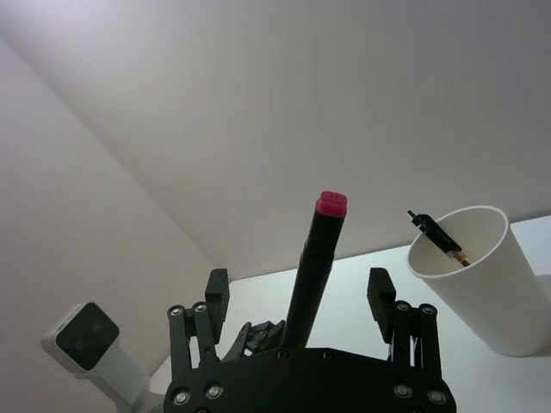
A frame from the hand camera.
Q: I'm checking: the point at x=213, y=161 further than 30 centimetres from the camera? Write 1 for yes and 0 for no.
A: 1
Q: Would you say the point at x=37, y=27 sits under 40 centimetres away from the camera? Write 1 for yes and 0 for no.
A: 0
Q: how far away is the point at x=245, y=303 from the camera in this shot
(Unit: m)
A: 0.828 metres
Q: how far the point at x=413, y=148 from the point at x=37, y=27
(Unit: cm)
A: 85.3 centimetres
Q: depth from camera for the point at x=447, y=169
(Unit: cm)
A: 43.6 centimetres
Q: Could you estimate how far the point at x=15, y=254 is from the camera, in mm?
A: 749 millimetres
